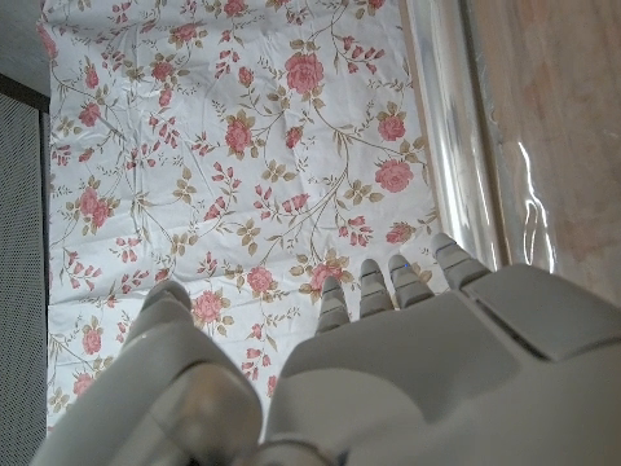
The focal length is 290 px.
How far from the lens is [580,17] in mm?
127

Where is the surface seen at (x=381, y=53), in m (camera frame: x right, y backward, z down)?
(0.139, -0.562, -0.321)

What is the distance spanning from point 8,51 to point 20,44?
74mm

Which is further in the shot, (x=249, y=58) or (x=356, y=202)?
(x=249, y=58)

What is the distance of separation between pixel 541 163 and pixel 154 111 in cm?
73.3

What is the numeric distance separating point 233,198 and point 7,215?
3.871 ft

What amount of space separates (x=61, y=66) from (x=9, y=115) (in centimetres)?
82.8

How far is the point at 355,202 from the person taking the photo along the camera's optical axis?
532mm

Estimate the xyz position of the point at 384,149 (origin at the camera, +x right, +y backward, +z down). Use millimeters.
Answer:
(141, -533, -143)

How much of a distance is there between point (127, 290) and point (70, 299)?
0.489 ft

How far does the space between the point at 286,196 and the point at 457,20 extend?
1.280ft

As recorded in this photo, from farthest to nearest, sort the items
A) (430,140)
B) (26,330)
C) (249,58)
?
(26,330)
(249,58)
(430,140)

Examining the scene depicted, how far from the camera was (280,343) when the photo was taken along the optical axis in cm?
52.8

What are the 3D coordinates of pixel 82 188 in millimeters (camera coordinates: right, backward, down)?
(-527, -709, -94)

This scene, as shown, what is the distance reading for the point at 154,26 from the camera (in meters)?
0.732

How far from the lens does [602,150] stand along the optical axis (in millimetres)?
124

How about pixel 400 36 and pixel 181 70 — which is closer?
pixel 400 36

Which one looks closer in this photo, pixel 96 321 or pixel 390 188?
pixel 390 188

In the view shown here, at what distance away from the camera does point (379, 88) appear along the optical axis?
553 mm

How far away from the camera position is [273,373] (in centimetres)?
52.3

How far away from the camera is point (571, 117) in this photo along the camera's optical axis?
140 millimetres

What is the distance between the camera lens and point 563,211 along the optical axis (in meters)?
0.155

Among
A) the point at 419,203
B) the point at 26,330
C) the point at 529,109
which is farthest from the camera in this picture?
the point at 26,330
